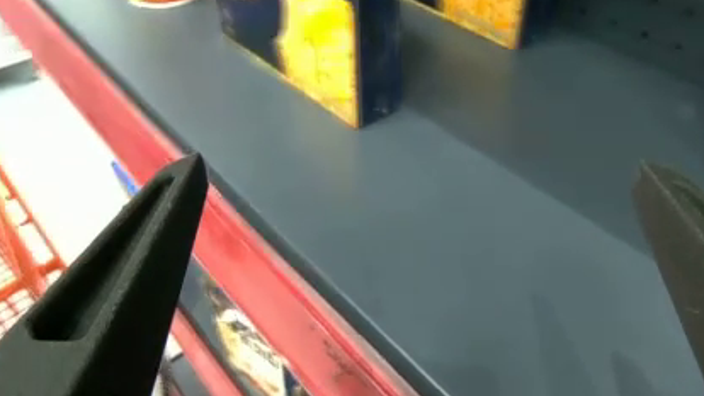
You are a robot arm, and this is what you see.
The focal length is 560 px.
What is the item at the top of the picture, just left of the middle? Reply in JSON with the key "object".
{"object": "dark blue and yellow box"}

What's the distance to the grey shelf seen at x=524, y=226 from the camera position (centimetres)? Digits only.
26

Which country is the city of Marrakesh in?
Morocco

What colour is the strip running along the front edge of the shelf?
The strip along the shelf's front edge is red.

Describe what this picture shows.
A gripper's two dark fingers are held over a mostly empty grey shelf with a red front edge, with dark blue and yellow boxes standing towards the top.

